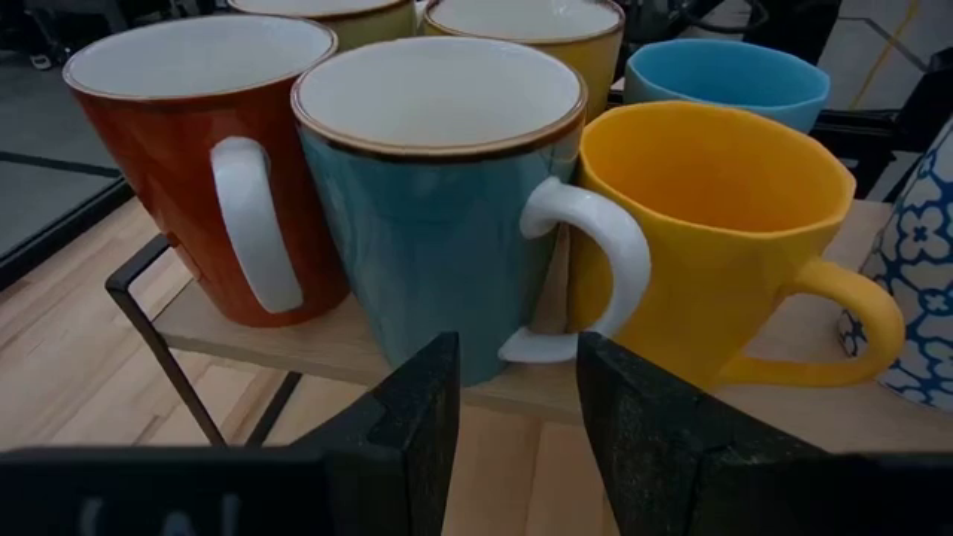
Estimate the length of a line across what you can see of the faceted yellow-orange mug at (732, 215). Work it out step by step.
Real span ≈ 10.7 cm
Opposite edges: (708, 105), (770, 383)
Span in pixels = √((770 - 708)² + (383 - 105)²) = 285 px
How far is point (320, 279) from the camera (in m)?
0.219
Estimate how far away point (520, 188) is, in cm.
13.7
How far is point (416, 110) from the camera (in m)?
0.151
